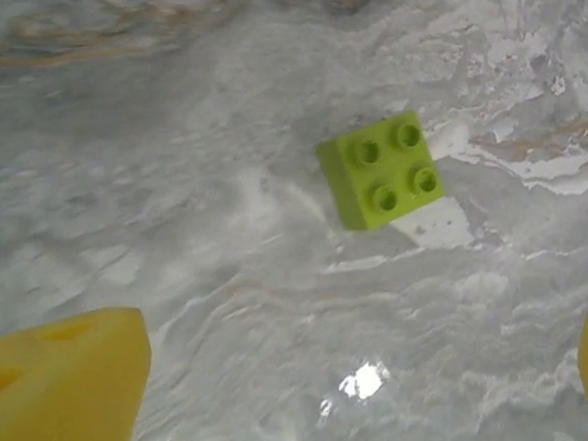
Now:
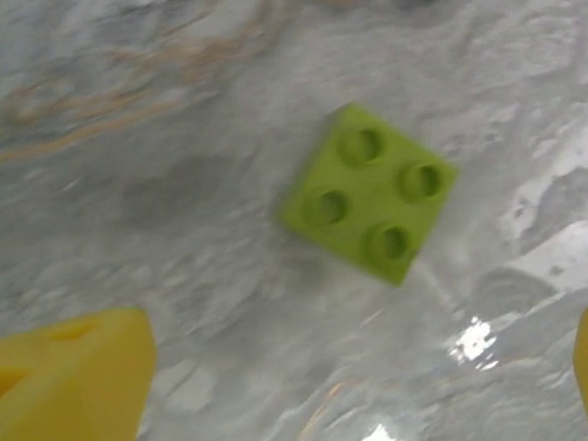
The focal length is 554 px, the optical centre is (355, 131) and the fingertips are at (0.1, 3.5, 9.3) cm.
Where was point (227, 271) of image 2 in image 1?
[164, 182]
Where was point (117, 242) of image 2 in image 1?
[83, 144]
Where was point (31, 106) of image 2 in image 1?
[33, 28]
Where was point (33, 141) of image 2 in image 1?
[30, 54]
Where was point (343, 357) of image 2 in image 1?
[245, 265]
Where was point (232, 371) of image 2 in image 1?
[157, 260]
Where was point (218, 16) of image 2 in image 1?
out of view
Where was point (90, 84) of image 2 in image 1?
[83, 21]
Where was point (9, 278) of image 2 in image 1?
out of view
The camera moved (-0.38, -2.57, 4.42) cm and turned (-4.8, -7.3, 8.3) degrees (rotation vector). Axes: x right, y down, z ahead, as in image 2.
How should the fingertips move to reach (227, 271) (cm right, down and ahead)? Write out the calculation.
Same point in image 1: (164, 182)
Lens distortion: small
With the camera's turn undone = (164, 182) rotated by (4.8, 7.3, -8.3) degrees = (246, 156)
Parallax in y = 156 − 271 = -115 px
Pixels from centre = 156 − 131 = 25 px
Depth = (focal length × move down − pixels from centre × move ahead) / parallax = (554 × (-2.57) − 25 × 4.42) / (-115) = (-1423.78 − 110.5) / (-115) = -1534.28 / (-115) = 13.3 cm
Right of the camera = (x − centre x) × depth / focal length = (227 − 355) × 13.3 / 554 = -3.1 cm
Down from the camera = (y − centre y) × depth / focal length = (271 − 131) × 13.3 / 554 = 3.4 cm
From the fingertips = (right, down, depth) − fingertips = (-3.1, 3.4, 13.3) − (0.1, 3.5, 9.3) = (-3.2, -0.1, 4.0) cm
Is that point where the fingertips would close? no
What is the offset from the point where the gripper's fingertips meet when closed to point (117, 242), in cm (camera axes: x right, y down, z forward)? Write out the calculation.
Same point in image 1: (83, 144)
Lens distortion: small
With the camera's turn undone = (83, 144) rotated by (4.8, 7.3, -8.3) degrees = (167, 130)
Parallax in y = 130 − 242 = -112 px
Pixels from centre = 130 − 131 = -1 px
Depth = (focal length × move down − pixels from centre × move ahead) / parallax = (554 × (-2.57) − (-1) × 4.42) / (-112) = (-1423.78 − (-4.42)) / (-112) = -1419.36 / (-112) = 12.7 cm
Right of the camera = (x − centre x) × depth / focal length = (117 − 355) × 12.7 / 554 = -5.5 cm
Down from the camera = (y − centre y) × depth / focal length = (242 − 131) × 12.7 / 554 = 2.5 cm
From the fingertips = (right, down, depth) − fingertips = (-5.5, 2.5, 12.7) − (0.1, 3.5, 9.3) = (-5.6, -1.0, 3.4) cm
Is that point where the fingertips would close? no
